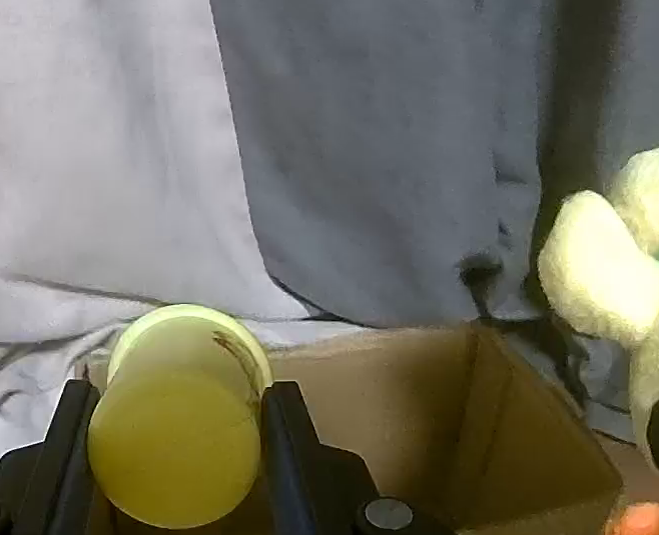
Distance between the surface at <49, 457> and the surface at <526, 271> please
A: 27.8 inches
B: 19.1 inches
B
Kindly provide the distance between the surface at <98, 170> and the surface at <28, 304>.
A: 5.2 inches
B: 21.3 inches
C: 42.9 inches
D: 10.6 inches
A
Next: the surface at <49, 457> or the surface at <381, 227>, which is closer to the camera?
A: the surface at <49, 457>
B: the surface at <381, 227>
A
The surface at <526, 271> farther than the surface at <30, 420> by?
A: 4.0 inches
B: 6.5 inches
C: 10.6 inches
A
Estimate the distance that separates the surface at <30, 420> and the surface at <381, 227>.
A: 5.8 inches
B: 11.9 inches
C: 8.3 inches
B
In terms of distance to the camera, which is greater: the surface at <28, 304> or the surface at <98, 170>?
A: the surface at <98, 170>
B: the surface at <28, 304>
B
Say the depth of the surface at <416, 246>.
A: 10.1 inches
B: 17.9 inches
B
